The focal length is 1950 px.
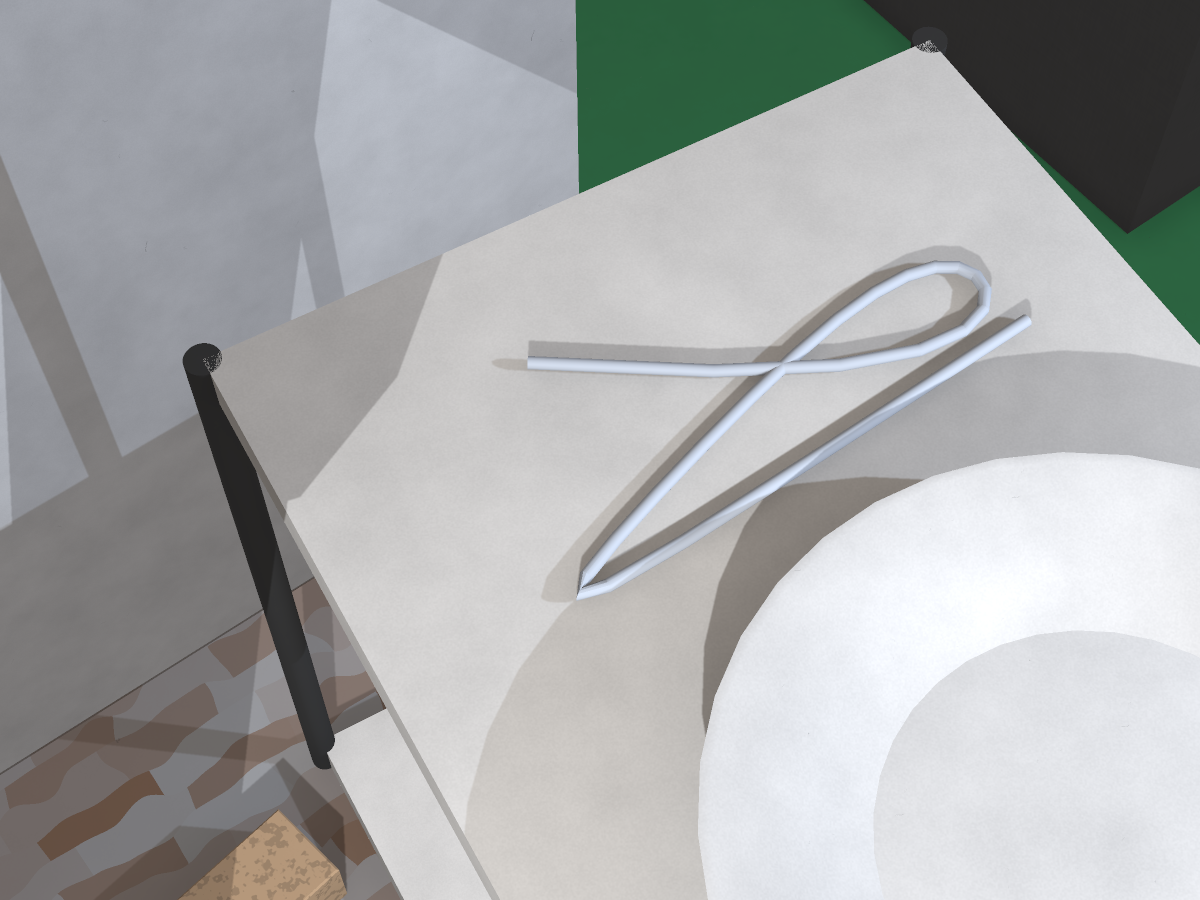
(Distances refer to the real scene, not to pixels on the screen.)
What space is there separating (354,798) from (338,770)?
0.049ft

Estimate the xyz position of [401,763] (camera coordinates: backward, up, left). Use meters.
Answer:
(-0.843, -0.136, 0.086)

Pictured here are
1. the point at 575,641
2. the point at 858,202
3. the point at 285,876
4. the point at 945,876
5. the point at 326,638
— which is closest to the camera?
the point at 945,876

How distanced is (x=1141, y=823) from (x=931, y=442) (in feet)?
0.424

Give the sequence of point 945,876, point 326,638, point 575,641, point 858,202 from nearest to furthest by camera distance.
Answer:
point 945,876 → point 575,641 → point 858,202 → point 326,638

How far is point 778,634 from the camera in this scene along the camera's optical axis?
1.724 feet

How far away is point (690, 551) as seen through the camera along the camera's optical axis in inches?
22.15

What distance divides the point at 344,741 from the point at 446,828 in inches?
2.40

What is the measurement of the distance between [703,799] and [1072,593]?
12.7cm

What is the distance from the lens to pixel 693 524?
56.7 cm

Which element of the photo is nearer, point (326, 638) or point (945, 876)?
point (945, 876)

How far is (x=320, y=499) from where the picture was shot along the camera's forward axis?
572 millimetres

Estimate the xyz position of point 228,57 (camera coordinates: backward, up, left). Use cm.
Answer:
(-101.5, 20.5, 19.4)

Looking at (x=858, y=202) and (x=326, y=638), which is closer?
(x=858, y=202)

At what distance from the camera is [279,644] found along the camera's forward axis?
2.476 feet

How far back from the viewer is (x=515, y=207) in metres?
1.283

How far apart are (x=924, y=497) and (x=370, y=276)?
739mm

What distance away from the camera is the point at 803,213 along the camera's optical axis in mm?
628

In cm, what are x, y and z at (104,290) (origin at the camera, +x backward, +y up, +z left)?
(-108.4, 8.9, 27.6)

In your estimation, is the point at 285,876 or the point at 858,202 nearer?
the point at 858,202

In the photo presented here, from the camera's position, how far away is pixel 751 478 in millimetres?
575

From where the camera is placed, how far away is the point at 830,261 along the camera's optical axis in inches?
24.32

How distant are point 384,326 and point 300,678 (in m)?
0.225
